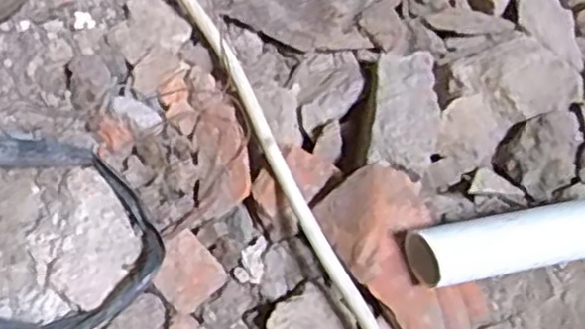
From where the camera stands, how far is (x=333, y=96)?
1.500 feet

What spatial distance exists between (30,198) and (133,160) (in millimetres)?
63

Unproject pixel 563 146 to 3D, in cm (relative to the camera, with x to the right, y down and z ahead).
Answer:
(15.9, -1.0, 44.7)

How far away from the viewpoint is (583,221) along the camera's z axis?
1.315 ft

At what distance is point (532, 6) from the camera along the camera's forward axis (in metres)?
0.505

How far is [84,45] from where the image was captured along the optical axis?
44.9 centimetres

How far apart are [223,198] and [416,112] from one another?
12.3cm

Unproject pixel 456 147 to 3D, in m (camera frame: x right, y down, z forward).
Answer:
(0.099, -0.010, 0.457)

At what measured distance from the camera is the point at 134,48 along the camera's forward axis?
44.3 cm

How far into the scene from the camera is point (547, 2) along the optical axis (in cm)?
51.1

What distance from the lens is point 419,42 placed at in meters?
0.476

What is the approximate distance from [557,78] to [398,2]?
0.369 ft

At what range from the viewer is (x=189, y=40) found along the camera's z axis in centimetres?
45.6

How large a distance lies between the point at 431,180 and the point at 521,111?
6.7 centimetres

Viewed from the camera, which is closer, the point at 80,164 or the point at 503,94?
the point at 80,164

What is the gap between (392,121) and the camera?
1.397 ft

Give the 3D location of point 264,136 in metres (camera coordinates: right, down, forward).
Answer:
(-0.017, -0.015, 0.415)

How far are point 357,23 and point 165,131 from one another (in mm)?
147

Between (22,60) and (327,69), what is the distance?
0.189 meters
